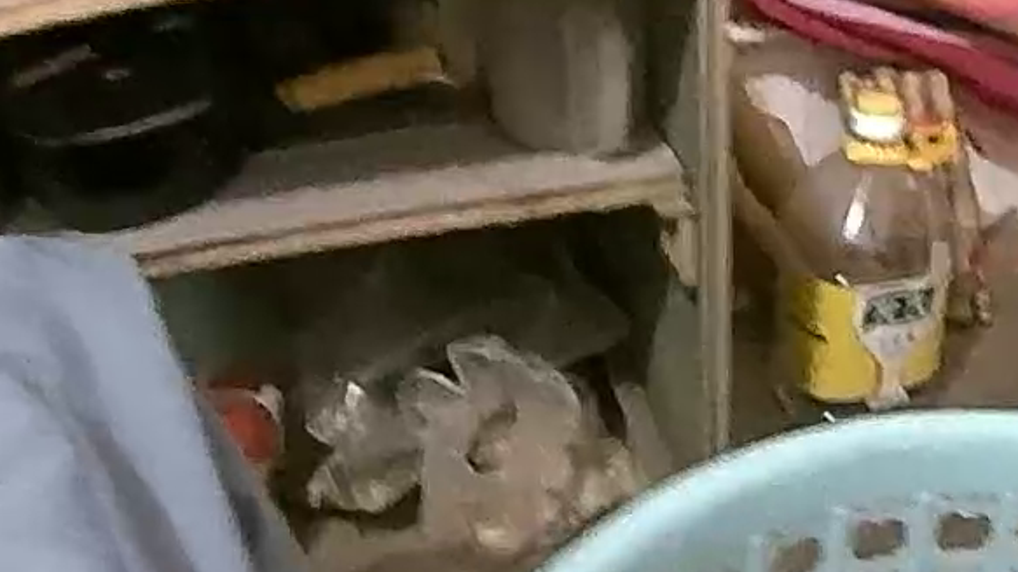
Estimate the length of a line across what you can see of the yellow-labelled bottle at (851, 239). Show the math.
Actual size ≈ 15.0 cm
Edges: (789, 239), (943, 241)
Size in pixels = √((943 - 789)² + (241 - 239)²) = 154 px
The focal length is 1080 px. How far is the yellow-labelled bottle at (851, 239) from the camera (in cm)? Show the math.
Depth = focal length · actual size / size in pixels = 1080 · 15.0 / 154 = 105.2 cm
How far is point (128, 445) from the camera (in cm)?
32.2
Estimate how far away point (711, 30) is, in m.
0.664
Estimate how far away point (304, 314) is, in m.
0.939
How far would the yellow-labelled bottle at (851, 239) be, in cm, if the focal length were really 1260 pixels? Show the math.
Depth = focal length · actual size / size in pixels = 1260 · 15.0 / 154 = 122.7 cm
